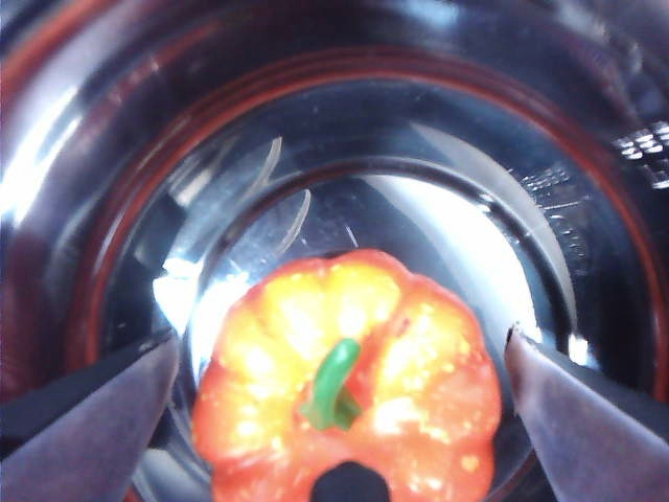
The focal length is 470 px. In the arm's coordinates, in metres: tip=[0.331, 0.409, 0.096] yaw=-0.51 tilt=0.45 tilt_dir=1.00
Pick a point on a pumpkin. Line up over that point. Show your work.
Pumpkin: at (355, 387)
Going straight down, the gripper lands at: (342, 340)
Error right in the picture ~ 0.001 m
Error up in the picture ~ -0.006 m
Picture right, in the arm's axes = (cos(yaw), sin(yaw)) = (cos(-0.51), sin(-0.51)) = (0.873, -0.488)
Picture up, in the arm's axes = (-sin(yaw), cos(yaw)) = (0.488, 0.873)
Move = error right * picture right + error up * picture up = 0.001 * (0.873, -0.488) + (-0.006) * (0.488, 0.873) = (-0.002, -0.006) m
Target = tip + move = (0.331, 0.409) + (-0.002, -0.006) = (0.329, 0.403) m
Distance to move = sqrt((-0.002)**2 + (-0.006)**2) = 0.006 m
Lined up before the move (within 0.02 m)? 0.006 < 0.02, so yes
